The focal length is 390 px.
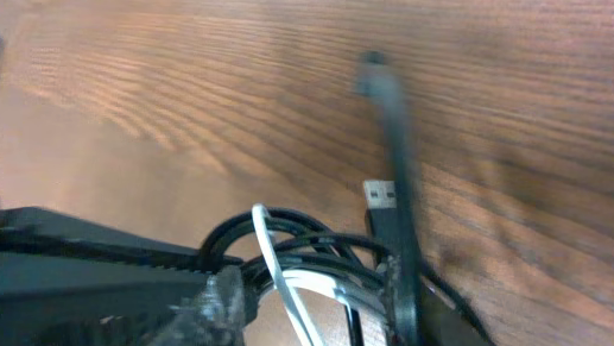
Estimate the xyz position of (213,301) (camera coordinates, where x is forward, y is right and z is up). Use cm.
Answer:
(8.0, -2.0, -2.7)

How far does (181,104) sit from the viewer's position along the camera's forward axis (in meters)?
0.369

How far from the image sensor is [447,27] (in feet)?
0.823

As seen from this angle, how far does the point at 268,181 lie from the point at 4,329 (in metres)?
0.208

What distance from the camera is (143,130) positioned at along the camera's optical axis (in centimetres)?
38.9

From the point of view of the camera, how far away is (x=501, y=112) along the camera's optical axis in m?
0.219

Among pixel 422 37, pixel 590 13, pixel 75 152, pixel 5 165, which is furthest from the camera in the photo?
pixel 5 165

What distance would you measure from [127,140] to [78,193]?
0.277 feet

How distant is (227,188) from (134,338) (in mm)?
202

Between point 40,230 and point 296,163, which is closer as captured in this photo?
point 40,230

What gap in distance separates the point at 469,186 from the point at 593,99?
0.075 meters

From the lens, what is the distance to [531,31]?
0.732 ft

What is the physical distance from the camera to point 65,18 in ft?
1.878

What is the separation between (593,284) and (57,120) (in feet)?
1.845

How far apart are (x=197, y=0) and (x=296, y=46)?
16.4cm

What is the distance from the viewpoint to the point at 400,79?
0.845ft

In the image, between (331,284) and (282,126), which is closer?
(331,284)

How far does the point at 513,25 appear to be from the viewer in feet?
0.752

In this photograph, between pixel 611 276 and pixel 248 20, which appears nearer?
pixel 611 276

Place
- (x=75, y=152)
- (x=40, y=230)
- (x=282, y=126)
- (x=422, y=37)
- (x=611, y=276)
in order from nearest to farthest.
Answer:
1. (x=40, y=230)
2. (x=611, y=276)
3. (x=422, y=37)
4. (x=282, y=126)
5. (x=75, y=152)

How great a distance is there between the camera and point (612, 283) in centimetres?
17.5

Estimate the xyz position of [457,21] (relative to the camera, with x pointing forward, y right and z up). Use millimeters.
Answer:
(248, 98, 98)

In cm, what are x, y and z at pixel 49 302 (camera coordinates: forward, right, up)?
(9.5, -6.4, -3.2)
